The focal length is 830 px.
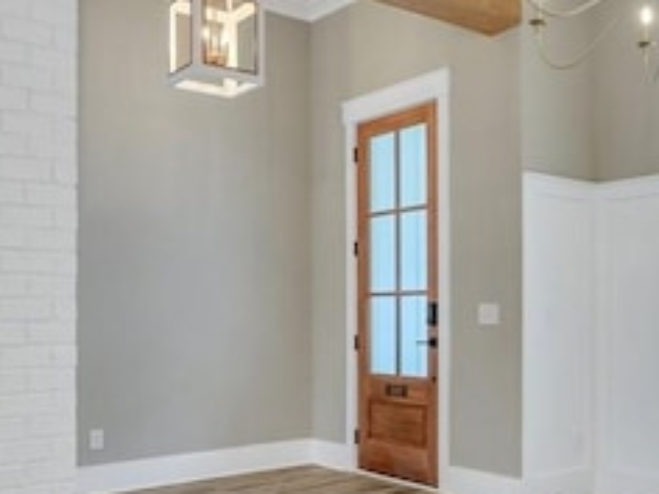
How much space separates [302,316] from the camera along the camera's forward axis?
652 centimetres

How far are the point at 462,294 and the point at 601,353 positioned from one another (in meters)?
0.95

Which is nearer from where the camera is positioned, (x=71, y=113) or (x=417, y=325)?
(x=71, y=113)

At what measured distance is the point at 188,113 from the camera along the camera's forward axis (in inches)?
240

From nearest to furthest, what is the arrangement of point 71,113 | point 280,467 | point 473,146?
point 71,113, point 473,146, point 280,467

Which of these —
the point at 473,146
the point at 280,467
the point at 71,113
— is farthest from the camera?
the point at 280,467

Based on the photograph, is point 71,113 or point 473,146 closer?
point 71,113

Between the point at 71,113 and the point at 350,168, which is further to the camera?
the point at 350,168

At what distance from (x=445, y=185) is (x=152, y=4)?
7.55ft

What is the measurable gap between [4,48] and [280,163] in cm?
338

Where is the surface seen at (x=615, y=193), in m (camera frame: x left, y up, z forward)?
(-1.75, 0.32, 4.91)

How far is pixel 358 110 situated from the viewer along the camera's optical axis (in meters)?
6.15

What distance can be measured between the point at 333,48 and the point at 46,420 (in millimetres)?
4031

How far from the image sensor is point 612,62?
16.4 ft

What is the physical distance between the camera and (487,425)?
16.1ft

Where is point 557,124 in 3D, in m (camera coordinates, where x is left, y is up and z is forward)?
(-1.38, 0.74, 4.94)

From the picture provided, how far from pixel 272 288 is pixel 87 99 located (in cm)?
176

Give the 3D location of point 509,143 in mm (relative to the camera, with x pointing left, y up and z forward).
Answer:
(-1077, 603, 4880)

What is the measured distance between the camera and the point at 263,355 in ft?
20.6

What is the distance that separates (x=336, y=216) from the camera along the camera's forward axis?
6.36m

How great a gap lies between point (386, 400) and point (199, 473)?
1372 millimetres

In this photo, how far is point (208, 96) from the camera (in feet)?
20.2

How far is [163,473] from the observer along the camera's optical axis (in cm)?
574
